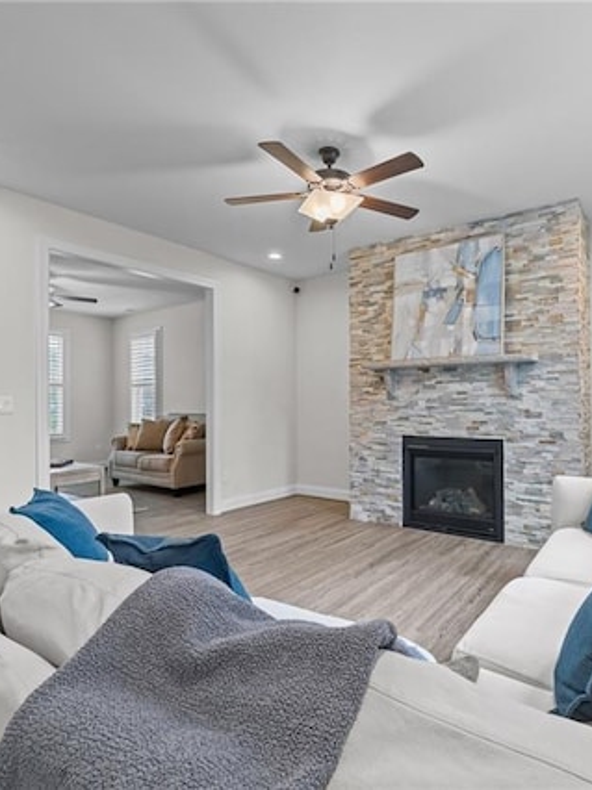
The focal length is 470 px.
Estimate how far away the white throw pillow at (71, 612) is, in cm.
91.0
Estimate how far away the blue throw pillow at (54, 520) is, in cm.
153.9
